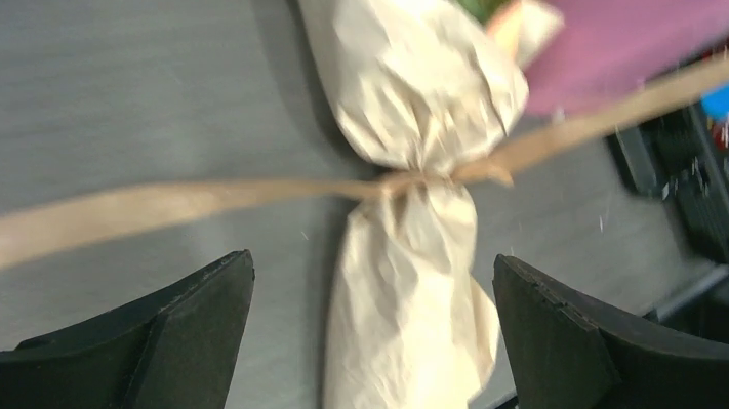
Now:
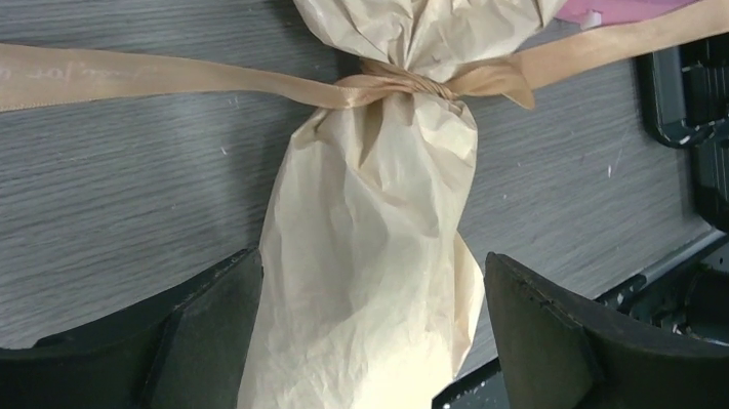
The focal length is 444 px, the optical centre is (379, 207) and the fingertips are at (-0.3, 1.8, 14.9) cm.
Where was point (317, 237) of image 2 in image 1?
[371, 284]
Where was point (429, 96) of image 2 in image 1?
[437, 185]
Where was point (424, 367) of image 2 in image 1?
[455, 370]
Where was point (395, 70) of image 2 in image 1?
[413, 170]
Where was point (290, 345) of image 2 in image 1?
[360, 362]
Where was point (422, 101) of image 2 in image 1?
[433, 189]
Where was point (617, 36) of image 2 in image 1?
[583, 124]
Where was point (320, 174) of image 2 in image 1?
[370, 244]
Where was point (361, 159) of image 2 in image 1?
[396, 230]
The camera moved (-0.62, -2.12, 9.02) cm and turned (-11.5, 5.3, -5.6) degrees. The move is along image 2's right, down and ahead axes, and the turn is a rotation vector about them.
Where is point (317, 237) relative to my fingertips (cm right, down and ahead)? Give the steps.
In image 1: (371, 284)
Lens distortion: small
Corrected for the turn = (371, 284) rotated by (11.5, -5.3, 5.6) degrees = (327, 191)
Shift in y = 191 − 237 = -46 px
Pixels from centre = 191 − 207 = -16 px
Depth = (focal length × move down − pixels from centre × move ahead) ÷ shift = (444 × (-2.12) − (-16) × 9.02) ÷ (-46) = (-941.28 − (-144.32)) ÷ (-46) = -796.96 ÷ (-46) = 17.3 cm
Right of the camera = (x − centre x) × depth ÷ focal length = (317 − 379) × 17.3 ÷ 444 = -2.4 cm
Down from the camera = (y − centre y) × depth ÷ focal length = (237 − 207) × 17.3 ÷ 444 = 1.2 cm
Offset = (right, down, depth) − fingertips = (-2.4, 1.2, 17.3) − (-0.3, 1.8, 14.9) = (-2.1, -0.6, 2.4) cm
Between the fingers? no
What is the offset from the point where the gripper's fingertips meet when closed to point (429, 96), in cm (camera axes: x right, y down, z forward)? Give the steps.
In image 1: (437, 185)
Lens distortion: small
Corrected for the turn = (437, 185) rotated by (11.5, -5.3, 5.6) degrees = (403, 98)
Shift in x = 403 − 429 = -26 px
Pixels from centre = 403 − 379 = 24 px
Depth = (focal length × move right − pixels from centre × move ahead) ÷ shift = (444 × (-0.62) − 24 × 9.02) ÷ (-26) = (-275.28 − 216.48) ÷ (-26) = -491.76 ÷ (-26) = 18.9 cm
Right of the camera = (x − centre x) × depth ÷ focal length = (429 − 379) × 18.9 ÷ 444 = 2.1 cm
Down from the camera = (y − centre y) × depth ÷ focal length = (96 − 207) × 18.9 ÷ 444 = -4.7 cm
Offset = (right, down, depth) − fingertips = (2.1, -4.7, 18.9) − (-0.3, 1.8, 14.9) = (2.4, -6.5, 4.0) cm
Between the fingers? no
